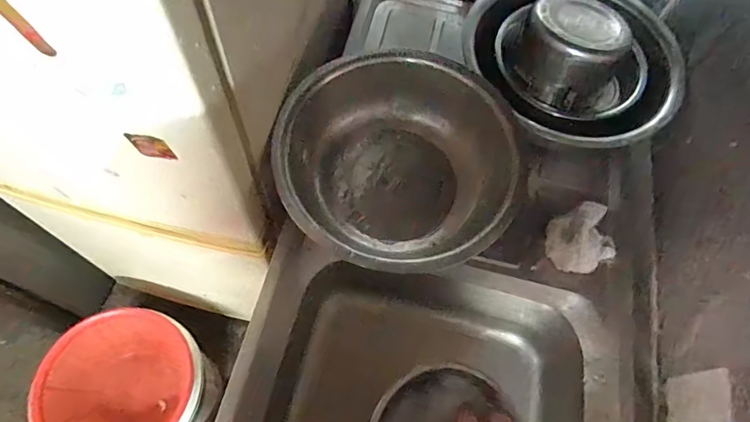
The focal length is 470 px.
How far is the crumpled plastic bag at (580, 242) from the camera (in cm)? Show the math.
Edges: (584, 201), (584, 274)
Real span ≈ 10.4 cm
Span in pixels = 274 - 201 = 73 px
Distance from the camera = focal length × real span / span in pixels = 470 × 10.4 / 73 = 67.0 cm
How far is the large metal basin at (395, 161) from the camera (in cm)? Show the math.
Edges: (270, 161), (522, 161)
Real span ≈ 36.5 cm
Span in pixels = 522 - 270 = 252 px
Distance from the camera = focal length × real span / span in pixels = 470 × 36.5 / 252 = 68.1 cm
